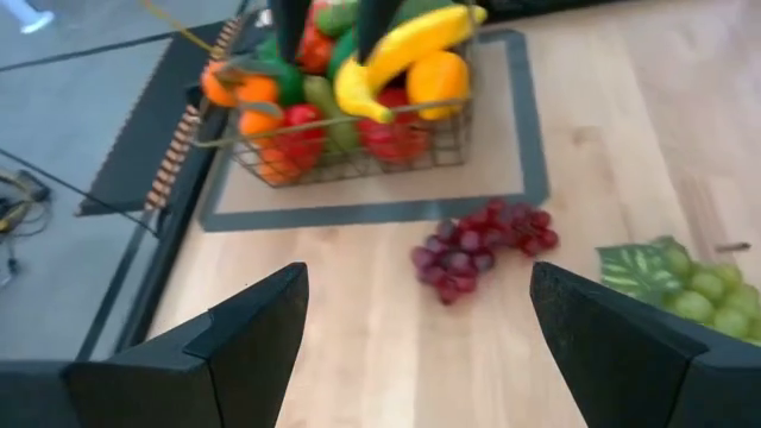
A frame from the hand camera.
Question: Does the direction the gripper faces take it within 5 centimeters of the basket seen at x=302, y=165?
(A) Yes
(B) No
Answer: B

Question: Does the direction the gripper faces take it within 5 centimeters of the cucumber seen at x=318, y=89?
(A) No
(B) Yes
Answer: A

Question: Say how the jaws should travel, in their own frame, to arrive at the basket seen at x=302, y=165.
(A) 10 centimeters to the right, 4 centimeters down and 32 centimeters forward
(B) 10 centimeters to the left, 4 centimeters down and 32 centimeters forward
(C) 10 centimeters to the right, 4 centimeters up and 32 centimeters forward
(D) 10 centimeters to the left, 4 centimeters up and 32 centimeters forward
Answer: B

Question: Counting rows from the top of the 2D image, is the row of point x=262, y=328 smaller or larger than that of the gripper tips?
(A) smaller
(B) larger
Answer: B

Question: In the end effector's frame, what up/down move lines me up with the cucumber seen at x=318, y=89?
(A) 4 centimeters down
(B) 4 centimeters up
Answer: B

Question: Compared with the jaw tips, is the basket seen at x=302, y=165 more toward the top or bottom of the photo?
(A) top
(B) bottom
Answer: A

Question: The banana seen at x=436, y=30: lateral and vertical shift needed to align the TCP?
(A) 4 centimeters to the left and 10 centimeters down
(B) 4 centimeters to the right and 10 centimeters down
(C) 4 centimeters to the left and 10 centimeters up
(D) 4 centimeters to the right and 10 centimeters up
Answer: D

